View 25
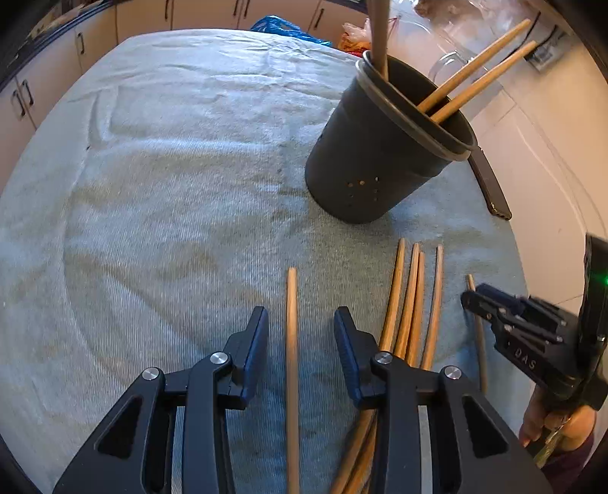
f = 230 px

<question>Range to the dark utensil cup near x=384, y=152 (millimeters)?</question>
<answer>105</answer>
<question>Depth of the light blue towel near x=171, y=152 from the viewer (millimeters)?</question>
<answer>144</answer>
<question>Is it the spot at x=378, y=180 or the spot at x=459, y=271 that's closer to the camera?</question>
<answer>spot at x=378, y=180</answer>
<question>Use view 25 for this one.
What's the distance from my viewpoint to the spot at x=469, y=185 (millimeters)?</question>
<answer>266</answer>
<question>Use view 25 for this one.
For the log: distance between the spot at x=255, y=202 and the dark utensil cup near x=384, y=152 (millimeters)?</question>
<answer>88</answer>
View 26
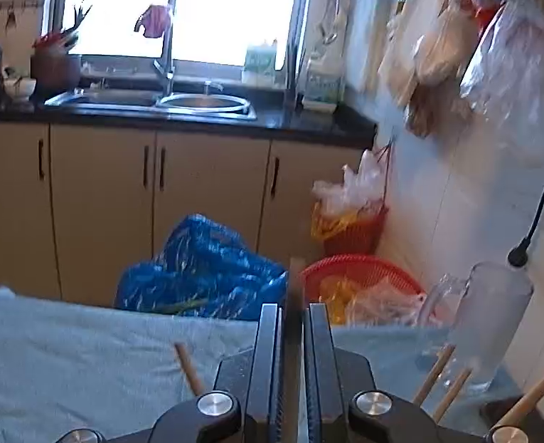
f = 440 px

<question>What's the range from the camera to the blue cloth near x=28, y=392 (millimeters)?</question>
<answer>382</answer>
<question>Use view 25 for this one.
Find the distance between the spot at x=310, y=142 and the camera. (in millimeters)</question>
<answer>187</answer>
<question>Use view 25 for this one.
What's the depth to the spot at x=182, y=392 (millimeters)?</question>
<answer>63</answer>
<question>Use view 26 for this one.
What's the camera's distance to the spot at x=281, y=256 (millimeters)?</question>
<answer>1550</answer>
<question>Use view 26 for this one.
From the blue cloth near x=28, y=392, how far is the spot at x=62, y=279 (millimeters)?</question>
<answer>1236</answer>
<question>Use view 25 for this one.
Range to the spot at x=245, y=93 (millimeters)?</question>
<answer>191</answer>
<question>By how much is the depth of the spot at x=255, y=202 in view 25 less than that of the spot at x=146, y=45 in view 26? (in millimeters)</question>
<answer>1655</answer>
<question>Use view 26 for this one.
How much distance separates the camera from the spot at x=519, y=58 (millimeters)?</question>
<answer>573</answer>
